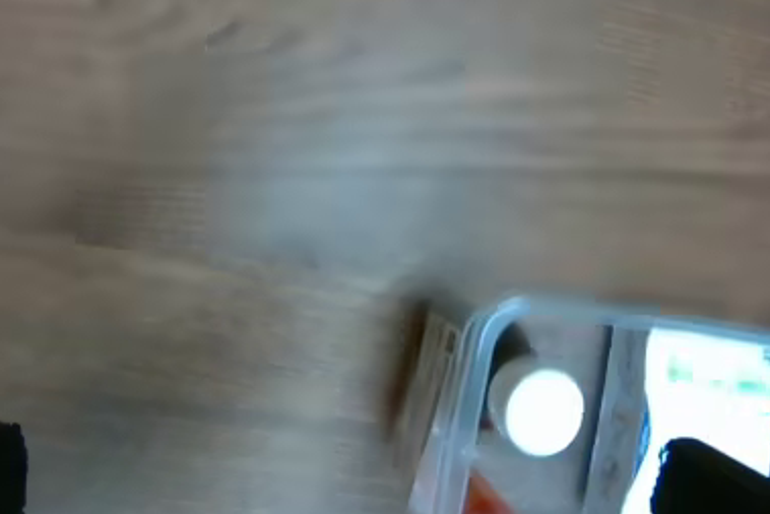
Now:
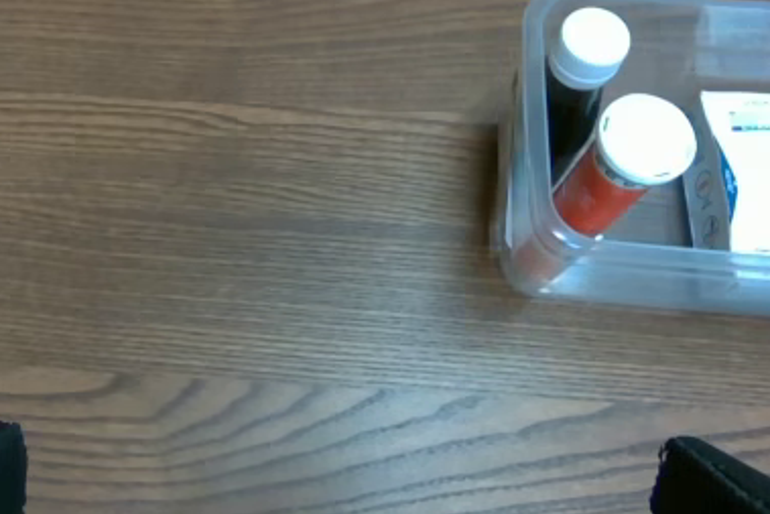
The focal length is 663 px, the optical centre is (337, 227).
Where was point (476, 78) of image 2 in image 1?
[416, 235]
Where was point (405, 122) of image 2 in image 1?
[324, 290]
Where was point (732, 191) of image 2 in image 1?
[643, 453]
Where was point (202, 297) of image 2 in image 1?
[75, 489]
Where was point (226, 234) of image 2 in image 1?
[105, 418]
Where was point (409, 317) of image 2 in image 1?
out of view
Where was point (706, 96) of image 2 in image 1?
[654, 333]
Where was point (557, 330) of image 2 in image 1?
out of view
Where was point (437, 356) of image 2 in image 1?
out of view
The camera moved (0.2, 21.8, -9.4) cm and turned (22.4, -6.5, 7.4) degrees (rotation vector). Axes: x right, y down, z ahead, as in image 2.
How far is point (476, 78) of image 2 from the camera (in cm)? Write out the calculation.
Same point in image 1: (416, 235)
Lens distortion: small
Without the rotation = (416, 235) rotated by (-22.4, 6.5, -7.4) degrees = (523, 495)
Shift in y = 495 - 78 = 417 px
Pixels from centre = 495 - 227 = 268 px
Depth = (focal length · move down - pixels from centre · move ahead) / shift = (663 · 21.8 - 268 · (-9.4)) / 417 = (14453.4 - (-2519.2)) / 417 = 16972.6 / 417 = 40.7 cm
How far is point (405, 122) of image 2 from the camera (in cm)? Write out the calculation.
Same point in image 1: (324, 290)
Lens distortion: small
Without the rotation = (324, 290) rotated by (-22.4, 6.5, -7.4) degrees = (431, 574)
Shift in y = 574 - 122 = 452 px
Pixels from centre = 574 - 227 = 347 px
Depth = (focal length · move down - pixels from centre · move ahead) / shift = (663 · 21.8 - 347 · (-9.4)) / 452 = (14453.4 - (-3261.8)) / 452 = 17715.2 / 452 = 39.2 cm
